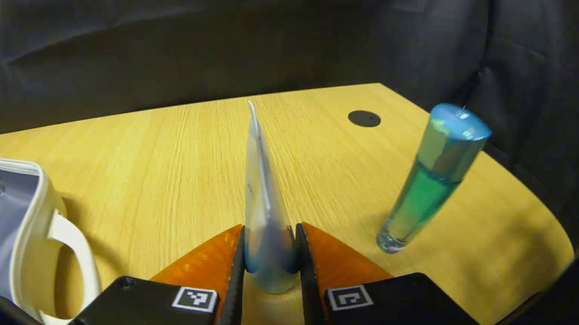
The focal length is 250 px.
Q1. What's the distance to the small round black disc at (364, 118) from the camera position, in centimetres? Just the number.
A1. 38.5

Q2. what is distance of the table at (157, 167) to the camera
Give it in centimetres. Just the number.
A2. 27.5

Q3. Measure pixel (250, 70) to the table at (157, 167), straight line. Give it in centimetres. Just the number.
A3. 25.0

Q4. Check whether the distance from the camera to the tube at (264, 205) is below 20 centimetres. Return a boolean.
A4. True

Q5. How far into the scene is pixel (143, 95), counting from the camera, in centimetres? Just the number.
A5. 35.7

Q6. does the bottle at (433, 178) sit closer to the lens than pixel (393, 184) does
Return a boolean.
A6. True

